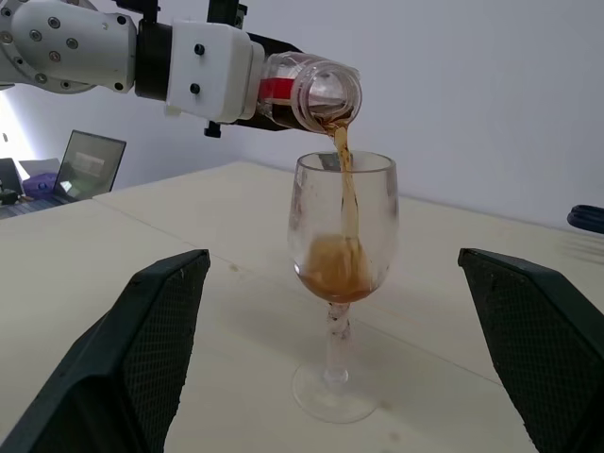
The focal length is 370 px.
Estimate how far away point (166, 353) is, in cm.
7.2
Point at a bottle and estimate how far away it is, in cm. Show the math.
Pixel: (309, 92)
Opposite edges: (261, 84), (360, 101)
Size in the image = sqrt((360 - 261)^2 + (101 - 84)^2) = 100 px
Actual size: about 5.7 cm
Distance from the camera = focal length * actual size / size in the image = 370 * 5.7 / 100 = 21.1 cm
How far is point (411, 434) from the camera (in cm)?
25.7
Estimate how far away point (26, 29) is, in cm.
20.0
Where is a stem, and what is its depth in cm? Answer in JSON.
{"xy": [338, 323], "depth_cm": 26.7}
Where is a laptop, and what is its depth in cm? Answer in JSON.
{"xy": [92, 156], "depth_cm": 105.5}
